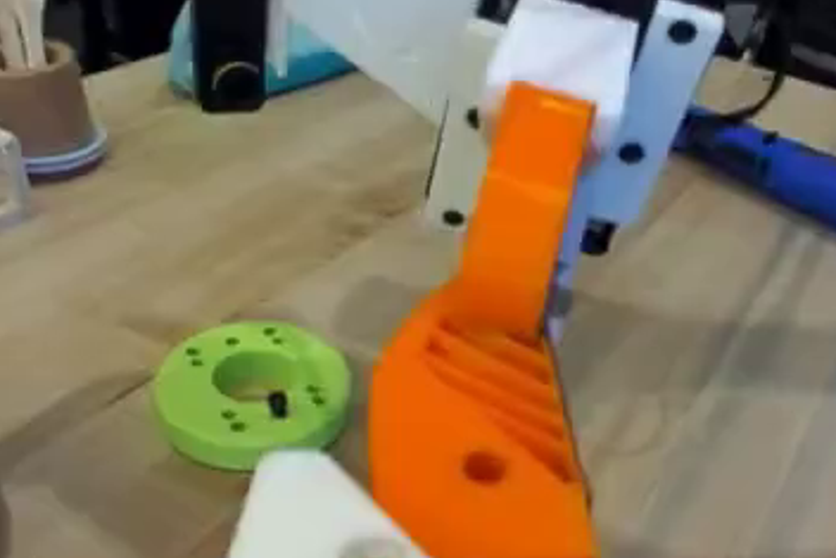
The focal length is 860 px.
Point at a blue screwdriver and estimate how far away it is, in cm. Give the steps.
Position in the image: (806, 179)
Edges: (799, 210), (822, 153)
Apparent size = √((822 - 799)² + (210 - 153)²) = 61 px
Real size ≈ 4.2 cm
Distance from the camera = focal length · real size / apparent size = 860 · 4.2 / 61 = 59.2 cm
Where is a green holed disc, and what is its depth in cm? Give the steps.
Position in the image: (252, 383)
Edges: (159, 420), (346, 364)
Apparent size = √((346 - 159)² + (420 - 364)²) = 195 px
Real size ≈ 8.7 cm
Distance from the camera = focal length · real size / apparent size = 860 · 8.7 / 195 = 38.4 cm
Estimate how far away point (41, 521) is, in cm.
34.4
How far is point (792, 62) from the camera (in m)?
1.744
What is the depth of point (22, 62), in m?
0.541
